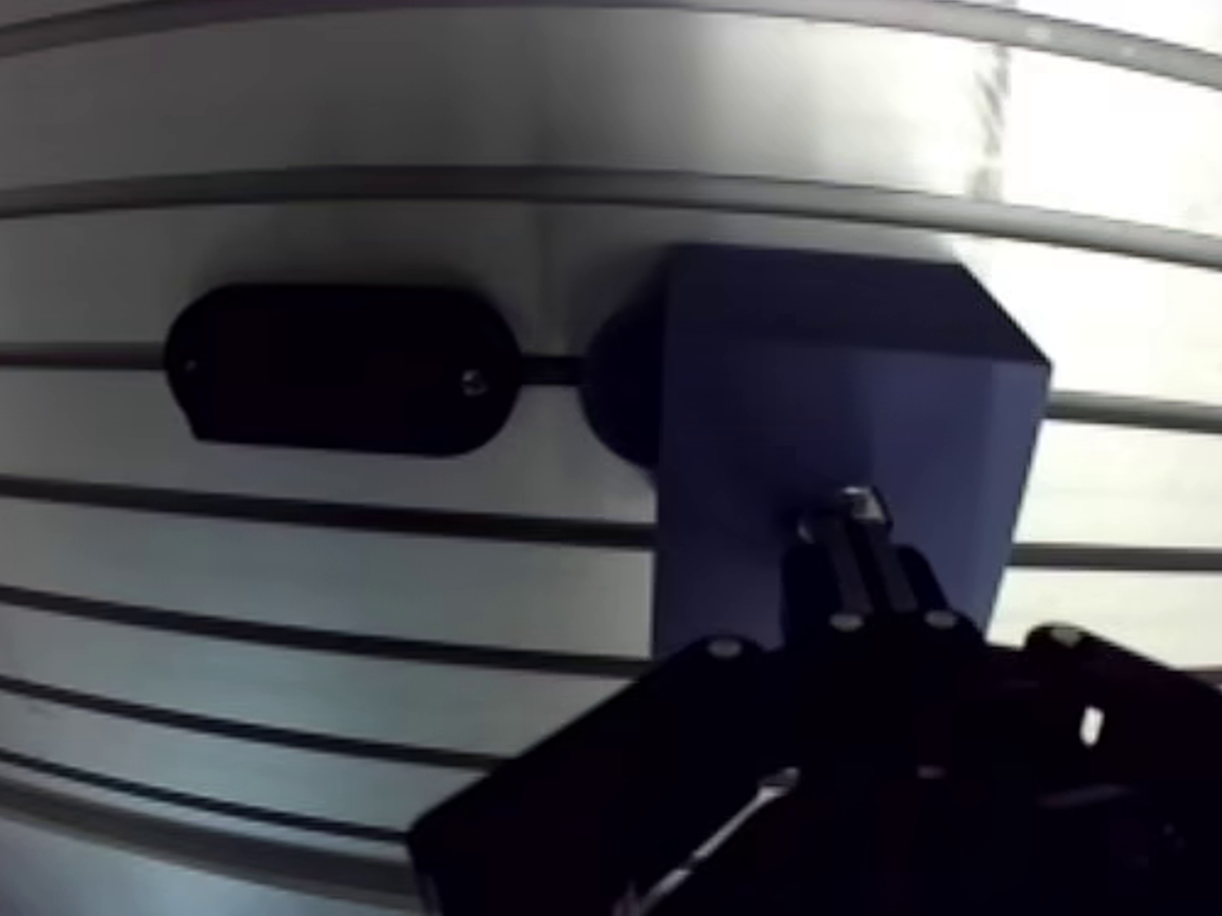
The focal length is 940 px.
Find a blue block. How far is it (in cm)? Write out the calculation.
Pixel: (858, 373)
Edges: (660, 449), (1027, 464)
Size in pixels = sqrt((1027 - 660)^2 + (464 - 449)^2) = 367 px
Physical size: about 7.3 cm
Distance = focal length * physical size / size in pixels = 940 * 7.3 / 367 = 18.7 cm
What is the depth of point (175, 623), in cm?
29.7
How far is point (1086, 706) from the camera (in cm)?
12.0
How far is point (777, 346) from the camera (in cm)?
17.0
